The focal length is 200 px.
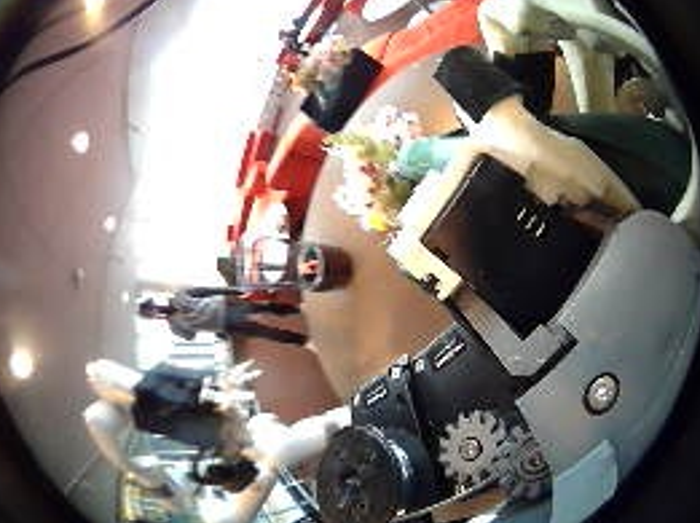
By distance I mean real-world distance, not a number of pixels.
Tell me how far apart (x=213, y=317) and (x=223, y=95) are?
498.9 centimetres

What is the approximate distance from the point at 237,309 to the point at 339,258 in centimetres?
166.1

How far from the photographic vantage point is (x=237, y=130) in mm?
3764

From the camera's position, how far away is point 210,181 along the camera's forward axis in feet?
12.52

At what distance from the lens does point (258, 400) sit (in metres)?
3.69

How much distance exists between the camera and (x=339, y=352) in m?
0.54

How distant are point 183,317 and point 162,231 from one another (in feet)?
12.25

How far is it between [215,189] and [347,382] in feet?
16.61

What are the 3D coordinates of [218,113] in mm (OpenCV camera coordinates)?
(-3017, -3365, 3356)

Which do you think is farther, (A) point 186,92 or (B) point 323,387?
(A) point 186,92

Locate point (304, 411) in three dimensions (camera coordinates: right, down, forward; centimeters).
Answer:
(-55.0, 194.9, 224.3)

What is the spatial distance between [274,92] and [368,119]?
5429 millimetres

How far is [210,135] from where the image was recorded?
344.4 cm

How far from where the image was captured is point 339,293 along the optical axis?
55.0 centimetres

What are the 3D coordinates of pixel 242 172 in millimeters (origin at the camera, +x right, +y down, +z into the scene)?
(-2413, -1969, 3936)

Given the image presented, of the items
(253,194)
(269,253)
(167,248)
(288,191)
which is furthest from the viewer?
(167,248)

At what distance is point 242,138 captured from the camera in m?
3.90

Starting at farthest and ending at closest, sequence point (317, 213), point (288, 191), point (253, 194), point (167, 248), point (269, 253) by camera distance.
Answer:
point (167, 248)
point (253, 194)
point (288, 191)
point (317, 213)
point (269, 253)

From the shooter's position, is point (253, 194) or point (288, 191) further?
point (253, 194)

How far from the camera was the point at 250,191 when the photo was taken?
2.47 metres

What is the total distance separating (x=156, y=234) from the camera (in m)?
3.39

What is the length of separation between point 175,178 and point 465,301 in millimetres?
5349

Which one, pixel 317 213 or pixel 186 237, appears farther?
pixel 186 237
